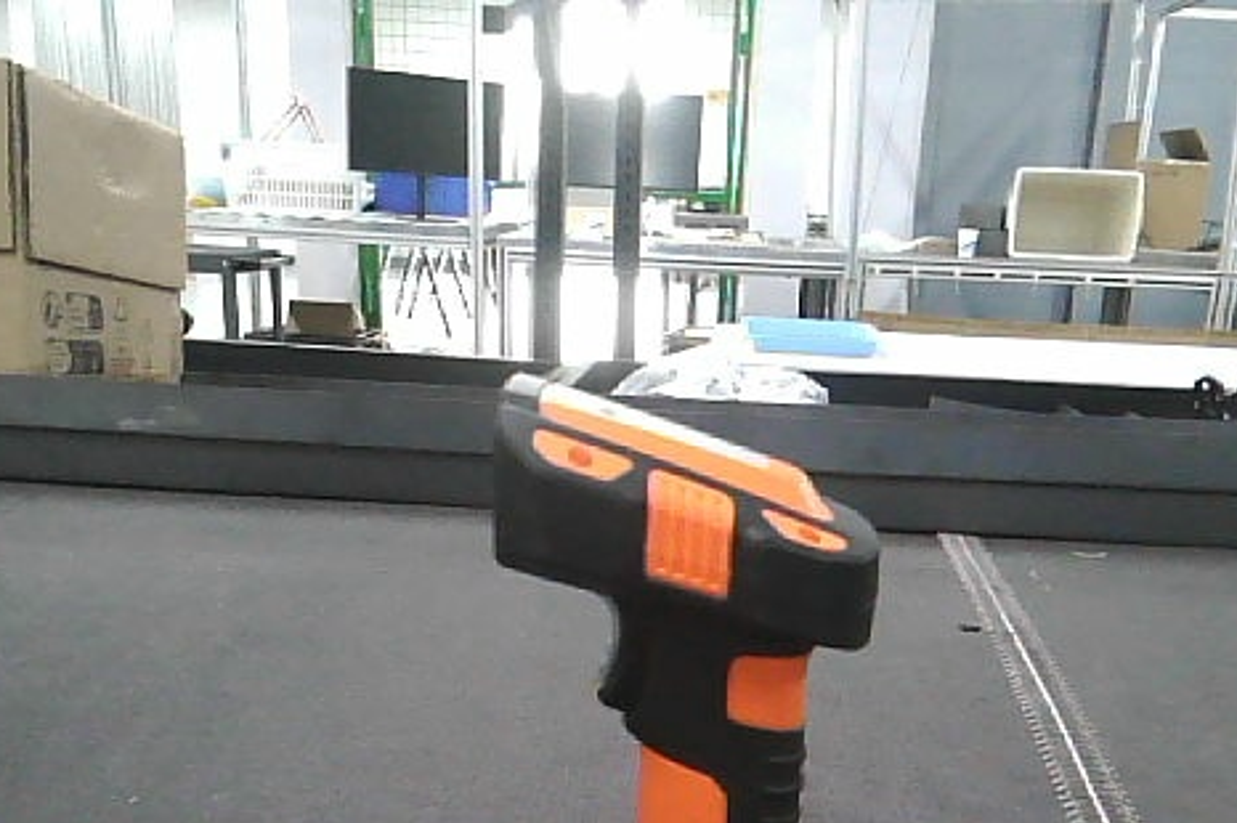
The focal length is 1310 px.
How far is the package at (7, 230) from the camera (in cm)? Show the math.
Actual span ≈ 21.3 cm
Edges: (1, 370), (15, 68)
Span in the image = √((15 − 1)² + (370 − 68)²) = 302 px
Depth = focal length × actual span ÷ span in the image = 1310 × 21.3 ÷ 302 = 92.4 cm
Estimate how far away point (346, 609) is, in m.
0.73
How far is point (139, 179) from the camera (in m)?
1.12
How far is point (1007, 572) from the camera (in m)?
0.85
